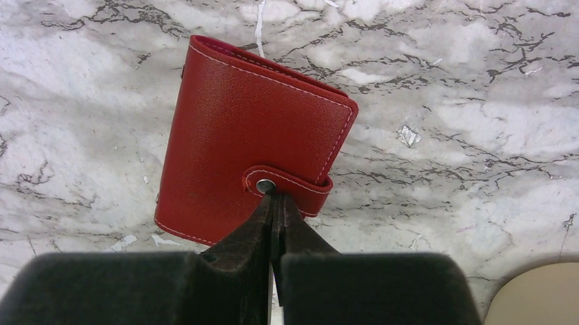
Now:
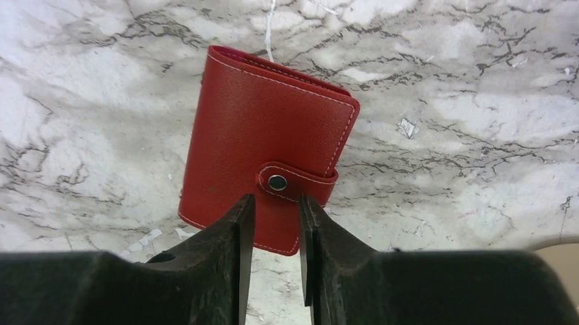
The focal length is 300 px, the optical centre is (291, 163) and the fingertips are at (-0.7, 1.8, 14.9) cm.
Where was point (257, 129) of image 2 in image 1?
[243, 133]
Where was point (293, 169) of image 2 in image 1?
[283, 173]
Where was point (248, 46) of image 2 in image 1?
[236, 38]
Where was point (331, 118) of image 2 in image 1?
[327, 121]
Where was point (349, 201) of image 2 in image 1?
[341, 212]
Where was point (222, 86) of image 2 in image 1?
[206, 82]
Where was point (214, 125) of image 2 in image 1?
[195, 124]
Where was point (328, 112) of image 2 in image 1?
[323, 114]
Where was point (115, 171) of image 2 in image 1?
[84, 171]
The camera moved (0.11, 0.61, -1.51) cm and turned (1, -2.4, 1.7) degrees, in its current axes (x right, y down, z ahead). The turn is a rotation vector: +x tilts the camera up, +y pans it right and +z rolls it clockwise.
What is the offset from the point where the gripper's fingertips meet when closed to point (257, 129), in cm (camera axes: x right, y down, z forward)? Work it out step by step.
Match in image 1: (243, 133)
Lens distortion: small
Without the rotation = (243, 133) rotated by (-1, 2.4, -1.7) degrees = (255, 140)
Shift in y = 140 − 129 = 11 px
Pixels from centre = 140 − 163 = -23 px
Depth = (focal length × move down − pixels from centre × move ahead) ÷ shift = (300 × 0.61 − (-23) × (-1.51)) ÷ 11 = (183 − 34.73) ÷ 11 = 148.27 ÷ 11 = 13.5 cm
Right of the camera = (x − centre x) × depth ÷ focal length = (257 − 291) × 13.5 ÷ 300 = -1.5 cm
Down from the camera = (y − centre y) × depth ÷ focal length = (129 − 163) × 13.5 ÷ 300 = -1.5 cm
From the fingertips = (right, down, depth) − fingertips = (-1.5, -1.5, 13.5) − (-0.7, 1.8, 14.9) = (-0.8, -3.3, -1.4) cm
Between the fingers? no
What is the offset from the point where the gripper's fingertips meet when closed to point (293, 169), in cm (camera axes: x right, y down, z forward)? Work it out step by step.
Match in image 1: (283, 173)
Lens distortion: small
Without the rotation = (283, 173) rotated by (-1, 2.4, -1.7) degrees = (296, 178)
Shift in y = 178 − 169 = 9 px, too small to triangulate
Depth by eye ≈ 15.1 cm
Right of the camera = (x − centre x) × depth ÷ focal length = (293 − 291) × 15.1 ÷ 300 = 0.1 cm
Down from the camera = (y − centre y) × depth ÷ focal length = (169 − 163) × 15.1 ÷ 300 = 0.3 cm
From the fingertips = (right, down, depth) − fingertips = (0.1, 0.3, 15.1) − (-0.7, 1.8, 14.9) = (0.8, -1.5, 0.2) cm
Between the fingers? maybe
